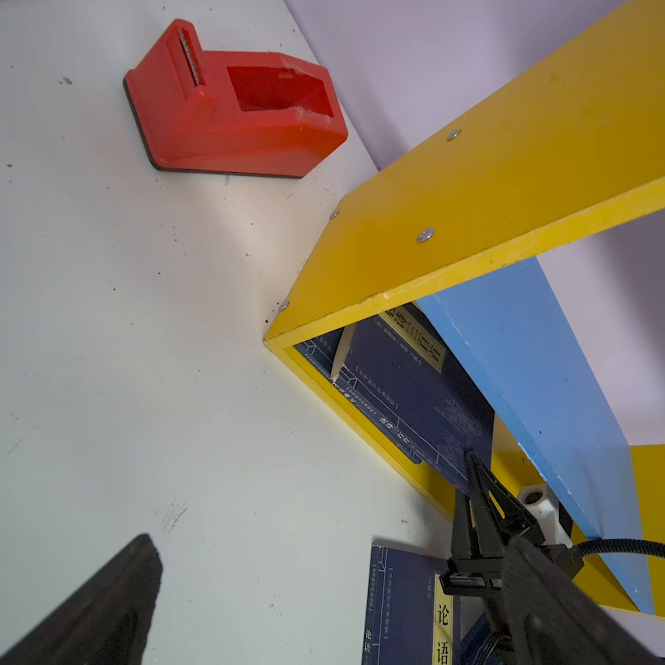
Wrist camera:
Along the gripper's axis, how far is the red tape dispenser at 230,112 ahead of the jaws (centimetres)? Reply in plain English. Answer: Projected onto the approach axis, the distance from the fingertips to the red tape dispenser at 230,112 comes to 22.2 centimetres.
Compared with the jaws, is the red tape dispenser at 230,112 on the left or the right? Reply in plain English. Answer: To line up with the red tape dispenser at 230,112, the gripper must shift left.
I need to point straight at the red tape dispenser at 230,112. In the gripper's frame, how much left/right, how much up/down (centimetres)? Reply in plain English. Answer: To line the gripper up with the red tape dispenser at 230,112 in its own frame, it should move 6.6 centimetres to the left and 10.3 centimetres up.
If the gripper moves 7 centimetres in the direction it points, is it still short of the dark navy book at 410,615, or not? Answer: yes
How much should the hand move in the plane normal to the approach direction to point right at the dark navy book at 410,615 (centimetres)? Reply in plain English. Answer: To center the dark navy book at 410,615 on the tool axis, the gripper moves 7.5 centimetres to the right and 27.7 centimetres down.
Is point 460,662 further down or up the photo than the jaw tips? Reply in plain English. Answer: Point 460,662 is further down in the photo.
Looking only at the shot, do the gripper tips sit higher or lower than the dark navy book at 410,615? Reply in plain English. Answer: In the shot, the gripper tips appear higher than the dark navy book at 410,615.
